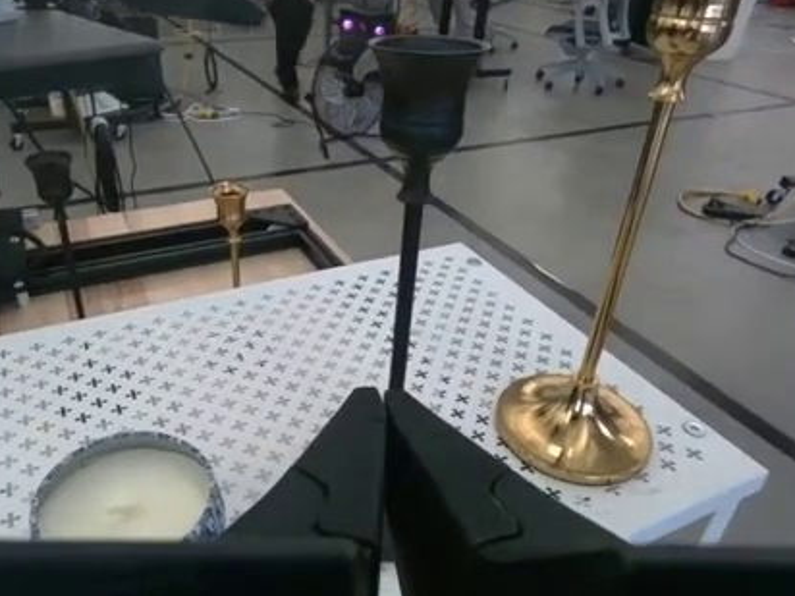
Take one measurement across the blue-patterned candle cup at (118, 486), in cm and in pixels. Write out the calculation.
Real span ~ 5.8 cm
Opposite edges: (39, 486), (217, 486)
Span in pixels = 217 - 39 = 178 px
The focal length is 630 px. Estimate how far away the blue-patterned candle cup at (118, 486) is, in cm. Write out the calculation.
Depth = focal length * real span / span in pixels = 630 * 5.8 / 178 = 20.5 cm
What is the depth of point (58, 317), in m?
0.618
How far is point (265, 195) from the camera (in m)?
0.842
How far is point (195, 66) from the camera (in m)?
4.305
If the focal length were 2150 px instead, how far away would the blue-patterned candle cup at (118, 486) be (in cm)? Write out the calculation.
Depth = focal length * real span / span in pixels = 2150 * 5.8 / 178 = 70.1 cm
